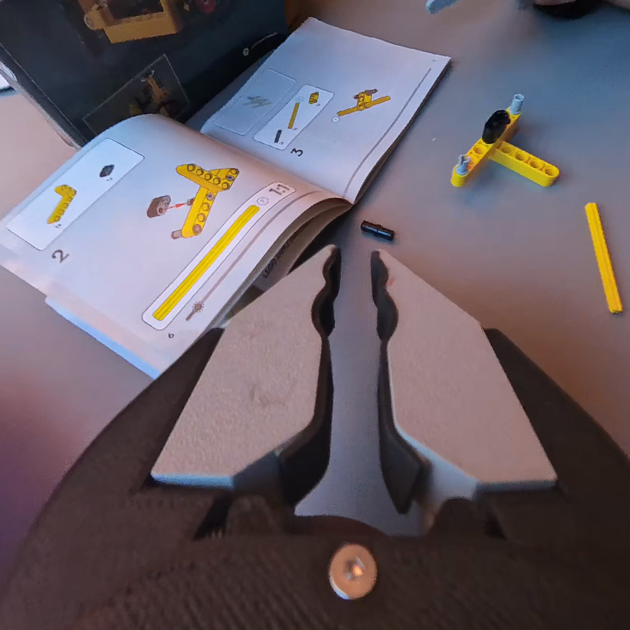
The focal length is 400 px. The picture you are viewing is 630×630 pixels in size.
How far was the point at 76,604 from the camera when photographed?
0.184 ft

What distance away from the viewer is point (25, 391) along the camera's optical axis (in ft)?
0.627

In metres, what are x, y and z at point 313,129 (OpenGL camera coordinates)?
(0.002, 0.104, -0.218)

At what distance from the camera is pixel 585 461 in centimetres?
6.4

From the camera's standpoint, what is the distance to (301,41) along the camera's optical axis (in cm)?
24.8

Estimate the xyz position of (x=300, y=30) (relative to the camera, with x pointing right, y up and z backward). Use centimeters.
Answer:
(-0.7, 18.5, -25.2)

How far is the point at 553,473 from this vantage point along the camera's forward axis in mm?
62

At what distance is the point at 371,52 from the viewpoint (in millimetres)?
237

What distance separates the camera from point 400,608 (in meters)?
0.048

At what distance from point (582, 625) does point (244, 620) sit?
0.125 feet

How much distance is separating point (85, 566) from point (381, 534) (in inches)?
4.46

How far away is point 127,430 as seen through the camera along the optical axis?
7.7 cm

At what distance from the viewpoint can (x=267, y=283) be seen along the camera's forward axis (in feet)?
0.571

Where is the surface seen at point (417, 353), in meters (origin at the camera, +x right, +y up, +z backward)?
(0.023, -0.008, -0.087)

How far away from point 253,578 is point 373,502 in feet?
0.358
